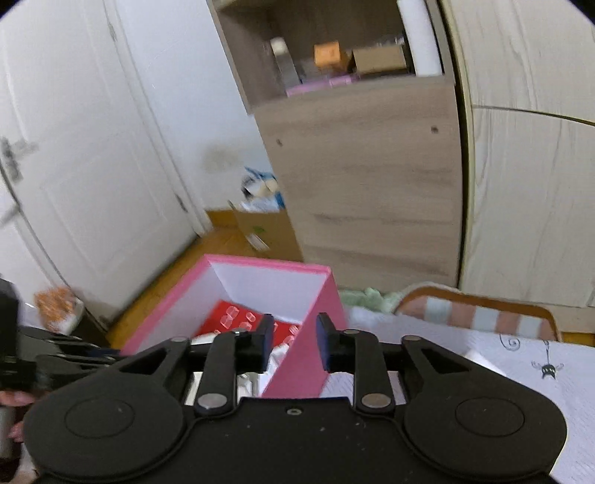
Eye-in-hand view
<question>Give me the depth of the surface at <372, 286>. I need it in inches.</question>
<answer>30.0 inches</answer>
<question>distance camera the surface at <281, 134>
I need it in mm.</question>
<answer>598 millimetres</answer>
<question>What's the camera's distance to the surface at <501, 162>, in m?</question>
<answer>0.362 metres</answer>
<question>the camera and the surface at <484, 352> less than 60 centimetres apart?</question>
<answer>yes</answer>
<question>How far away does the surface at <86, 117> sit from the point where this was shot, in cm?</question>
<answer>86.4 centimetres</answer>
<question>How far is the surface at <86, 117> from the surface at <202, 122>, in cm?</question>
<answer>57.6 centimetres</answer>
